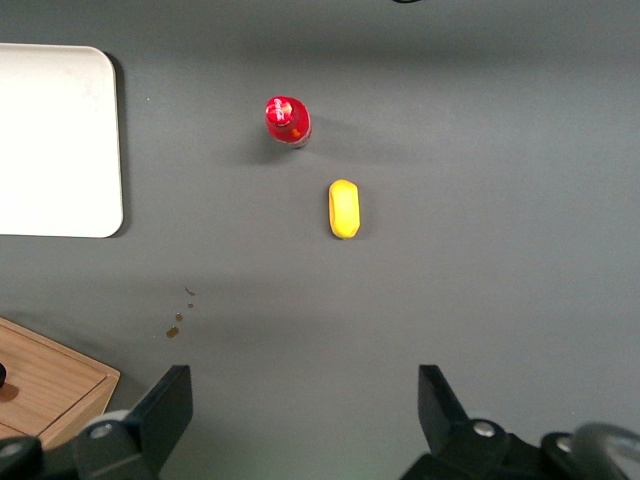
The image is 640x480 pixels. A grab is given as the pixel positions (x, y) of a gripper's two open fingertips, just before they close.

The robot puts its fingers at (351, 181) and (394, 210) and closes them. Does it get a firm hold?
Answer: No

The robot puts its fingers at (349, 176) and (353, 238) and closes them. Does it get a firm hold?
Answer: Yes

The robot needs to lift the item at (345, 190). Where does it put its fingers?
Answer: [[322, 210], [364, 207]]

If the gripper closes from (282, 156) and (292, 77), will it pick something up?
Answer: Yes

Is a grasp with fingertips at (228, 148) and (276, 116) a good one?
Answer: No

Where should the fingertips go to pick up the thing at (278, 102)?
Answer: [[262, 137], [309, 103]]

